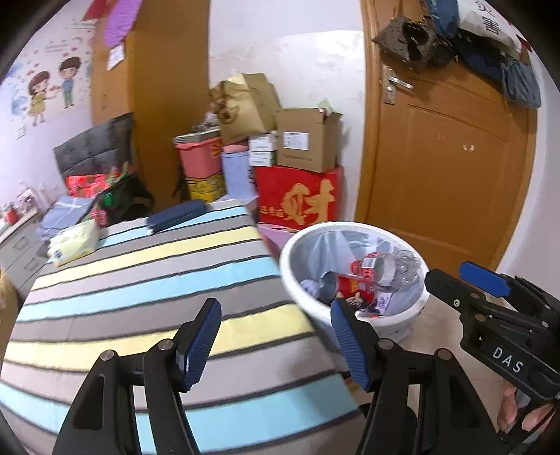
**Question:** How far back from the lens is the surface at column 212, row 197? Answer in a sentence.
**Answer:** The estimated depth of the surface at column 212, row 197 from the camera is 1110 millimetres.

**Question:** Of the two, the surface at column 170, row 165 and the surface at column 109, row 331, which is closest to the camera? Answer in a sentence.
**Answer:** Comparing the surface at column 170, row 165 with the surface at column 109, row 331, the nearer to the camera is the surface at column 109, row 331.

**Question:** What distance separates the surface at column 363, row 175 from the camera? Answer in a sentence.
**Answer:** From where the picture was taken, the surface at column 363, row 175 is about 895 millimetres away.

